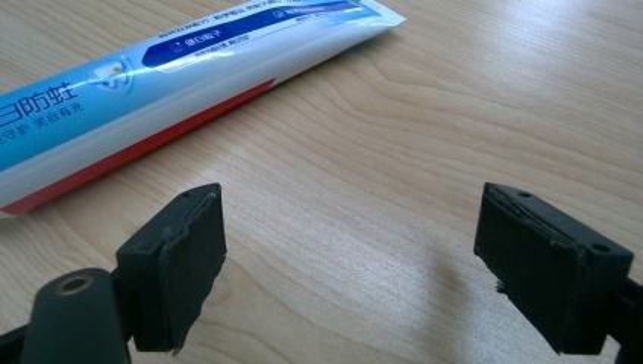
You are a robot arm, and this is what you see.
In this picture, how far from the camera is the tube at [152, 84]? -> 12.1 cm or so.
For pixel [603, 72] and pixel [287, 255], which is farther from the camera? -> Pixel [603, 72] is further.
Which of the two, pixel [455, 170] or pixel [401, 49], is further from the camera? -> Pixel [401, 49] is further.
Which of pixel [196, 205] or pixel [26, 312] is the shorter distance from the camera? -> Going with pixel [196, 205].
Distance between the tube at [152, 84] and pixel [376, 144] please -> Around 9.1 cm.
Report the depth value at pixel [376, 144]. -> That's 14.1 cm.
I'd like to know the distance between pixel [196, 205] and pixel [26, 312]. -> Around 8.4 cm, point to point.
